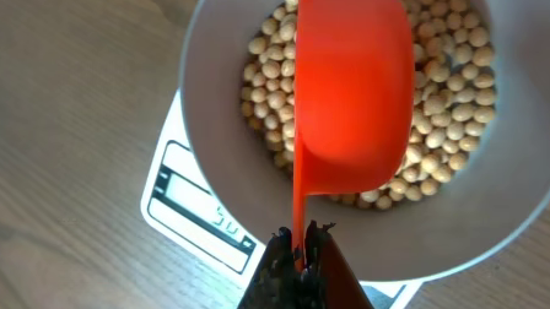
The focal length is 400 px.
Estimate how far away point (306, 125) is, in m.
0.10
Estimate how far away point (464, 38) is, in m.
0.14
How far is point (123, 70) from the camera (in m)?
0.24
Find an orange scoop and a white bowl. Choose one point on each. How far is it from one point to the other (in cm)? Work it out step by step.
Orange scoop: at (355, 55), depth ~ 9.4 cm
White bowl: at (425, 239), depth ~ 13.4 cm
Difference in the image plane ~ 6.3 cm
Depth difference = 13.4 - 9.4 = 4.0 cm
Distance = sqrt(difference in the image plane**2 + depth difference**2) = sqrt(6.3**2 + 4.0**2) = 7.5 cm
